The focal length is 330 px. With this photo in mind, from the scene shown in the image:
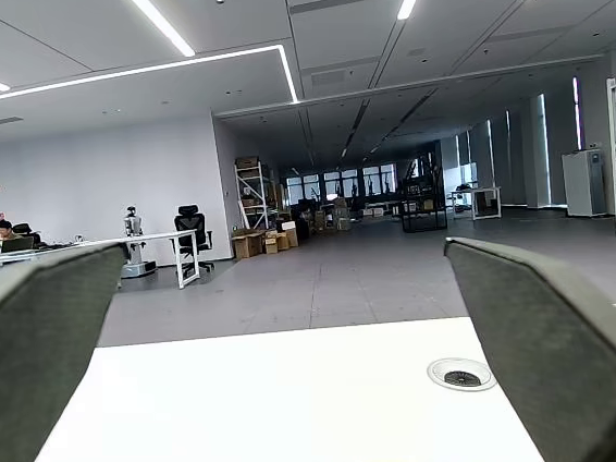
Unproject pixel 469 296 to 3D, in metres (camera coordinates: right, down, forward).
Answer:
(0.041, 0.017, 0.084)

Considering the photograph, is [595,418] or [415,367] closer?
[595,418]

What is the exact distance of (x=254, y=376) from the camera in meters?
0.42

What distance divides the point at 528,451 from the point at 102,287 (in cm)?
32.0

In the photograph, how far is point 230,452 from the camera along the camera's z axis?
0.939ft

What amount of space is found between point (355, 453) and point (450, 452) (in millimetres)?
75

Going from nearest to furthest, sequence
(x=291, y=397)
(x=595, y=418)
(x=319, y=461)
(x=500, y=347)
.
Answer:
(x=595, y=418), (x=500, y=347), (x=319, y=461), (x=291, y=397)

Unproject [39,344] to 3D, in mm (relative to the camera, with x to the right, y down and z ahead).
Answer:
(-49, 21, 60)

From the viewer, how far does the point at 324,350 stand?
0.46 metres

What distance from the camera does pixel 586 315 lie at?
0.159 ft

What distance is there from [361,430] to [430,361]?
149 mm

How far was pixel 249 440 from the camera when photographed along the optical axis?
299 millimetres

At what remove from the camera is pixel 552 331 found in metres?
0.06

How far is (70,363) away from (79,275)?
0.73 inches

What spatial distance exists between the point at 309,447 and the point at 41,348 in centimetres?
28.2

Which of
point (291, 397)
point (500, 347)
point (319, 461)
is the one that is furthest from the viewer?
point (291, 397)

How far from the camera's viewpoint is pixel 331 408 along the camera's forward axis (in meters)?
0.33

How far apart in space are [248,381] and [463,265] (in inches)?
15.20

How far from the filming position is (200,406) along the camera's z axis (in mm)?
363

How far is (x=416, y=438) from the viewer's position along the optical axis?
27.7 centimetres

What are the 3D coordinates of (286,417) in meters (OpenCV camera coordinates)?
(-0.022, 0.190, 0.328)

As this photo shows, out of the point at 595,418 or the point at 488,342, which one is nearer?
the point at 595,418

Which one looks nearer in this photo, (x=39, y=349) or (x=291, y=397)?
(x=39, y=349)
